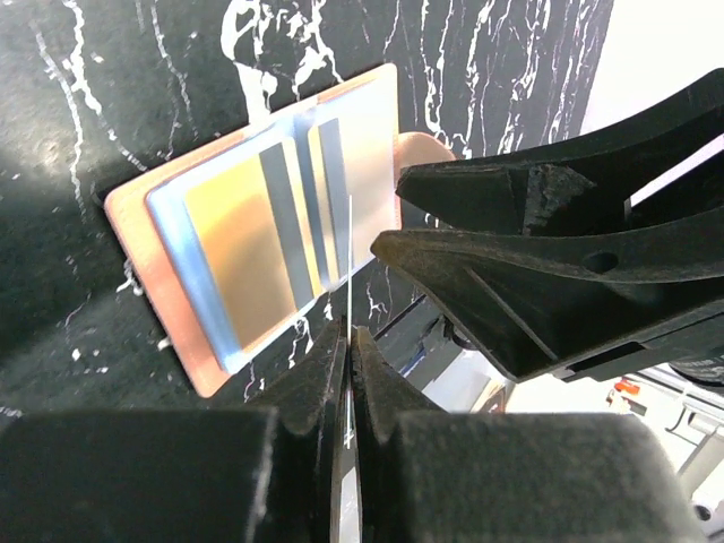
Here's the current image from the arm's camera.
Input: Roughly how far is the spot at column 593, row 455 from the card holder at column 134, row 221 in the actual scene (cm)? Digits only.
Output: 14.8
Input: Is it the case that the card holder at column 134, row 221 is closer to the camera than the spot at column 257, row 60? Answer yes or no.
Output: Yes
Input: What's the additional depth of the spot at column 230, row 143 compared with the spot at column 593, row 455 (cm)? Digits only.
Output: 13.4
Input: farther from camera: the spot at column 597, row 318 than the spot at column 479, row 394? Answer yes or no.
Output: No
